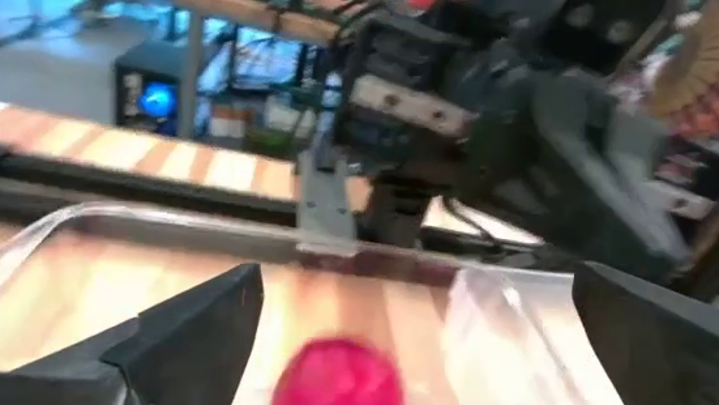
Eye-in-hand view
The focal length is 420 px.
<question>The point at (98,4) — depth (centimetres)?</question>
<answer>about 344.5 centimetres</answer>
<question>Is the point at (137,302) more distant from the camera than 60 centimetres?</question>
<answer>no</answer>
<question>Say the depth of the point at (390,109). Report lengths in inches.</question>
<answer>about 6.6 inches</answer>
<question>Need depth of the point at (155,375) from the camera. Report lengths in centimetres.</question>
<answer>about 6.7 centimetres</answer>
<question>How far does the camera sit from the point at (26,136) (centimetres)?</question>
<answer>about 40.7 centimetres</answer>
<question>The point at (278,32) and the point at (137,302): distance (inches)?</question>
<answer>about 51.0 inches</answer>
